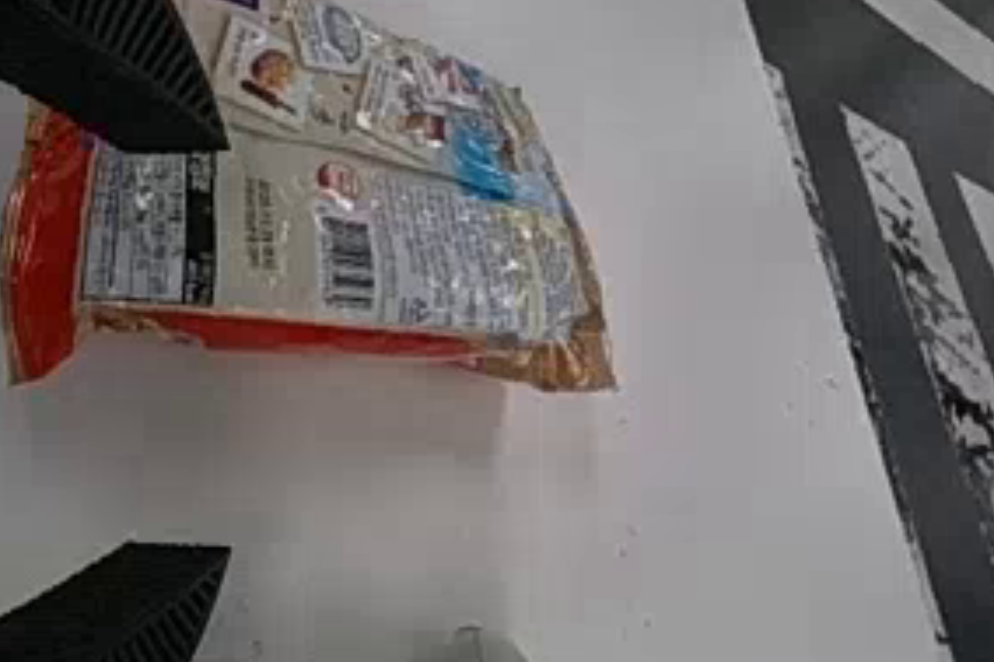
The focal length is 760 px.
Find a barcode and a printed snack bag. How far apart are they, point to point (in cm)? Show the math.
Barcode: at (348, 285), depth ≈ 24.2 cm
Printed snack bag: at (369, 232), depth ≈ 25.4 cm
Difference in the image plane ≈ 1.9 cm
Depth difference = 25.4 − 24.2 = 1.2 cm
Distance = √(difference in the image plane² + depth difference²) = √(1.9² + 1.2²) = 2.2 cm
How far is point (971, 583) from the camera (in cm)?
186.6
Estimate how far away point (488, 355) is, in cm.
28.3
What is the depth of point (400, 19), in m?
0.397
